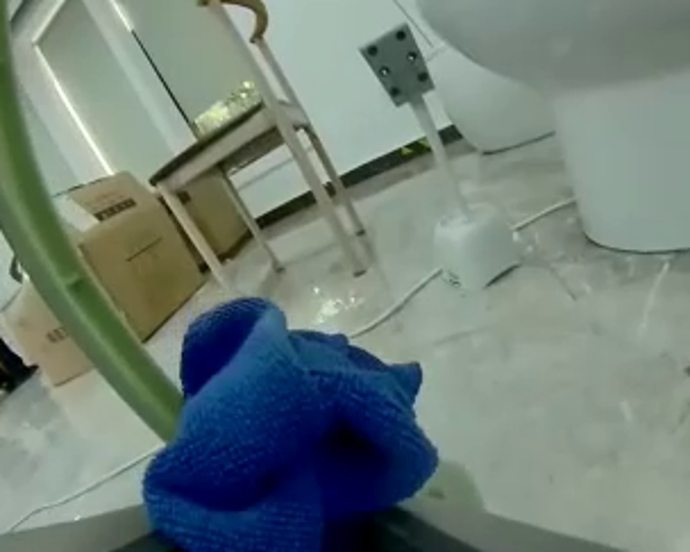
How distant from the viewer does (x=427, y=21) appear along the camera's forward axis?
1.285 ft

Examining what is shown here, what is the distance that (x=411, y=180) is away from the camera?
4.768 ft

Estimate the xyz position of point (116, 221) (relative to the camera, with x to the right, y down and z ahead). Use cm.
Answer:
(-86.3, -23.0, 115.6)

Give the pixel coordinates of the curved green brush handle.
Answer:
[21,132]

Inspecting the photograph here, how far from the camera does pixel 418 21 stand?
163.1cm

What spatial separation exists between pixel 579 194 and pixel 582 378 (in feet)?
0.953

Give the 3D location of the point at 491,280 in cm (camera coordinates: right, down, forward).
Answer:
(21.2, 0.4, 48.7)

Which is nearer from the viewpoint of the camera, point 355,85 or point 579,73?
point 579,73

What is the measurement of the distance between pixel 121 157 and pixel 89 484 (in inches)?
104.83

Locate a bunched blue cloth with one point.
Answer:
[291, 464]

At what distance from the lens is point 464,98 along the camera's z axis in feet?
3.767

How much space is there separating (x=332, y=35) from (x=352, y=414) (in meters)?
2.159

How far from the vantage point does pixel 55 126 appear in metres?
2.210

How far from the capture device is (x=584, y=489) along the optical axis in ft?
0.641

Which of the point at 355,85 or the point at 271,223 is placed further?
the point at 271,223

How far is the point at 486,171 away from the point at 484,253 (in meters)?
0.690

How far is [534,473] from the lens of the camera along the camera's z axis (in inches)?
8.89

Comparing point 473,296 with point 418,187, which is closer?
point 473,296

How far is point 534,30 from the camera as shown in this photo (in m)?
0.304
